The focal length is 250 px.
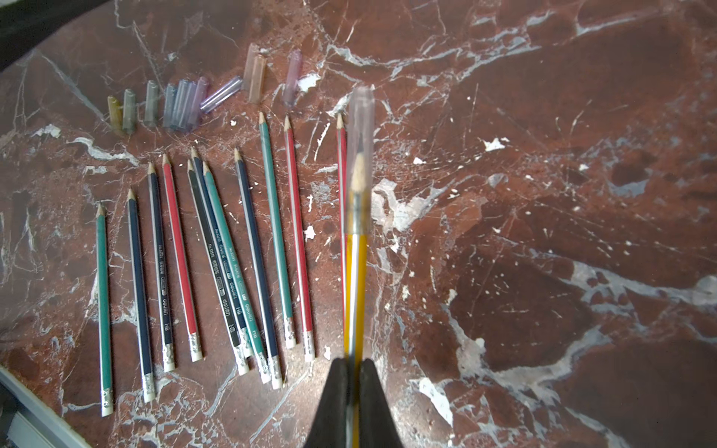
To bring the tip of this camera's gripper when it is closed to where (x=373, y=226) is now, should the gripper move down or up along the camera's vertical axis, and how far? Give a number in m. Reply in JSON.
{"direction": "up", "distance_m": 0.050}

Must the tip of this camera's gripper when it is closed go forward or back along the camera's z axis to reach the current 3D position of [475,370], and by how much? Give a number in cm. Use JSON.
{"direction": "forward", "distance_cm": 5.7}

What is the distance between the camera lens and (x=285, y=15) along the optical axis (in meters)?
0.240

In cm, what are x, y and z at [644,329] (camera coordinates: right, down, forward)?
(15.8, 5.2, 13.5)

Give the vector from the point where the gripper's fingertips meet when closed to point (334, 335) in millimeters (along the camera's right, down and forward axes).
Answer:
(-12, 21, 82)

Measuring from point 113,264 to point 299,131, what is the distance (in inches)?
8.57

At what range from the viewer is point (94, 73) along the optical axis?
30.4 centimetres

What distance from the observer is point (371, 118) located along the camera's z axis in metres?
0.194

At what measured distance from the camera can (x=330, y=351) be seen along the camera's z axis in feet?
0.578

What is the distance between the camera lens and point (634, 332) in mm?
136

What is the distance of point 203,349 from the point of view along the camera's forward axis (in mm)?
202

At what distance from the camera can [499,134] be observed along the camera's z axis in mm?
172

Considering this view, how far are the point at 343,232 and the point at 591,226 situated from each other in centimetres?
15.3

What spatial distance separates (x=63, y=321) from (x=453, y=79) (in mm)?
410

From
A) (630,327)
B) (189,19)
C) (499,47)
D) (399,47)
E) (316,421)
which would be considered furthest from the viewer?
(189,19)

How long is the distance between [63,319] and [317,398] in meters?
0.272

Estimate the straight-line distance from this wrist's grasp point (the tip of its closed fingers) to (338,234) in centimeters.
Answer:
10.4

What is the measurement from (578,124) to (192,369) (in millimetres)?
322

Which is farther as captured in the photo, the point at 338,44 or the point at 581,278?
the point at 338,44

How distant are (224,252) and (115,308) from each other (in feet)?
0.424

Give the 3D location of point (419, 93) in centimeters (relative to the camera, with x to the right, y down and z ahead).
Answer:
(5.2, -9.3, 19.2)

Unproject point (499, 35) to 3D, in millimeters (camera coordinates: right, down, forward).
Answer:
(108, -129, 183)

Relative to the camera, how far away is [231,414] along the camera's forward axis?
18.7 centimetres

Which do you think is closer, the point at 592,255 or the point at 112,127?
the point at 592,255

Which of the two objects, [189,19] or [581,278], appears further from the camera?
[189,19]

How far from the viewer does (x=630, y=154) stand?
0.150 meters

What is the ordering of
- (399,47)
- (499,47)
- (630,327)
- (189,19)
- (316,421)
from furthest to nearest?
(189,19)
(399,47)
(499,47)
(630,327)
(316,421)
